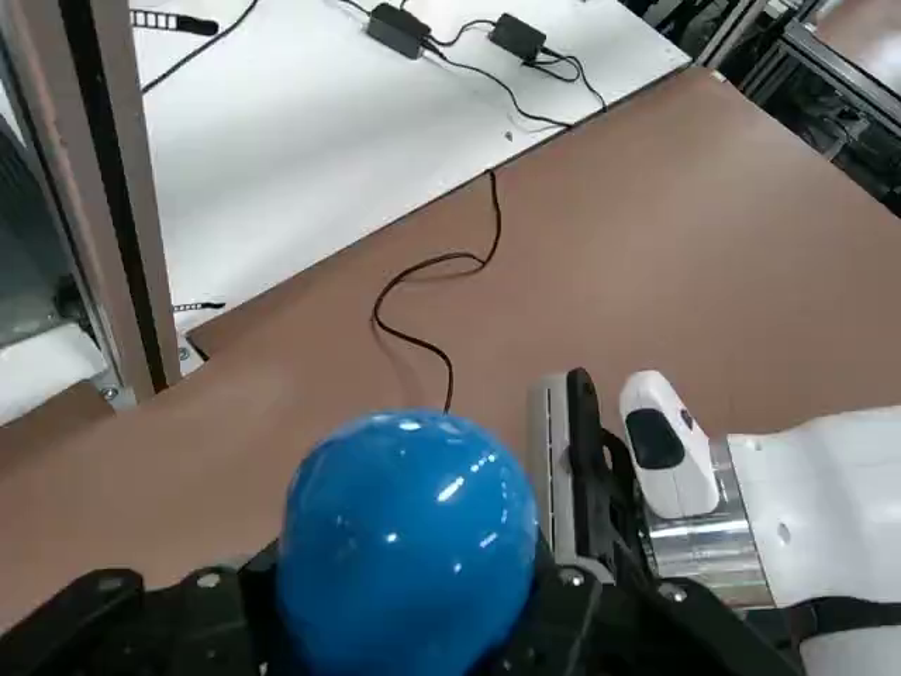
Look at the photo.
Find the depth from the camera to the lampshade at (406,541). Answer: 3.9 in
